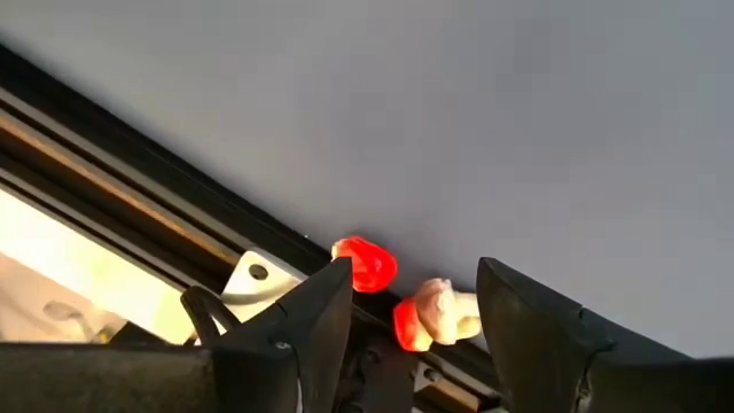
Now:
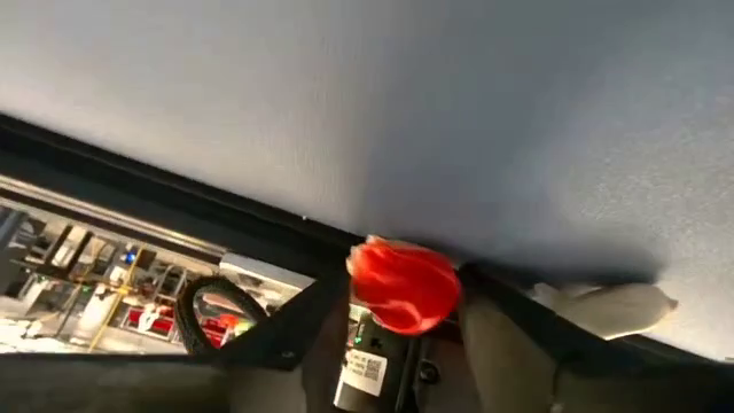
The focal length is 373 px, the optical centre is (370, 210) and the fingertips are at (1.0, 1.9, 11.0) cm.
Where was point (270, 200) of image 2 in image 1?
[279, 215]
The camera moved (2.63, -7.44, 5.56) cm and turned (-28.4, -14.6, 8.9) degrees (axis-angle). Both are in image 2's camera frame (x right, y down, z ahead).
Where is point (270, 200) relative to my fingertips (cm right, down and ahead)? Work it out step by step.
Match in image 1: (279, 215)
Lens distortion: small
Without the rotation = (279, 215) rotated by (28.4, 14.6, -8.9) degrees = (359, 26)
Parallax in y = 26 - 200 = -174 px
Pixels from centre = 26 - 210 = -184 px
Depth = (focal length × move down - pixels from centre × move ahead) / parallax = (373 × (-7.44) - (-184) × 5.56) / (-174) = (-2775.12 - (-1023.04)) / (-174) = -1752.08 / (-174) = 10.1 cm
Right of the camera = (x - centre x) × depth / focal length = (270 - 370) × 10.1 / 373 = -2.7 cm
Down from the camera = (y - centre y) × depth / focal length = (200 - 210) × 10.1 / 373 = -0.3 cm
Offset = (right, down, depth) - fingertips = (-2.7, -0.3, 10.1) - (1.0, 1.9, 11.0) = (-3.7, -2.2, -0.9) cm
If I closed now, would that point be between the fingertips? no
